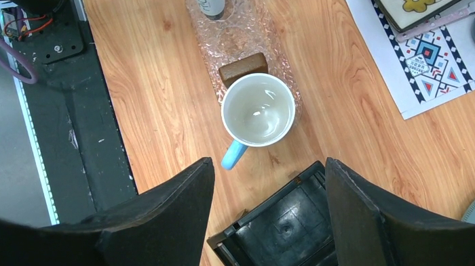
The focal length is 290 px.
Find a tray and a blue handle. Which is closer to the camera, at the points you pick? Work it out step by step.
Tray: at (273, 248), depth: about 40.8 cm
Blue handle: at (237, 148), depth: about 32.5 cm
Depths: 32.5 < 40.8
Closer to the camera: blue handle
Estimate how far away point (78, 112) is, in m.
0.43
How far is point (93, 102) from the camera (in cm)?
43.6
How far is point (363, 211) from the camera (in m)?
0.09
